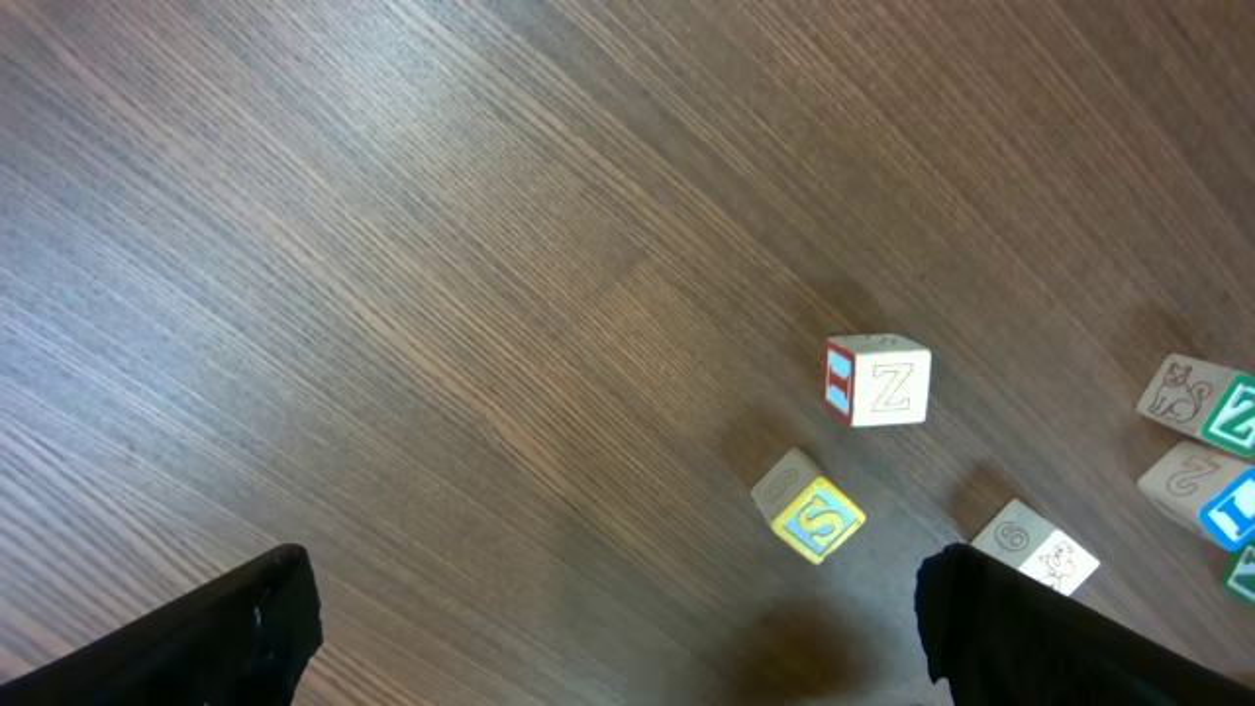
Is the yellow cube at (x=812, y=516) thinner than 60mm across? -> Yes
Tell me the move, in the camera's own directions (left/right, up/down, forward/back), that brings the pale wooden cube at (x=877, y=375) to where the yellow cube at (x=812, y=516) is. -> Left by 22mm, down by 57mm and forward by 11mm
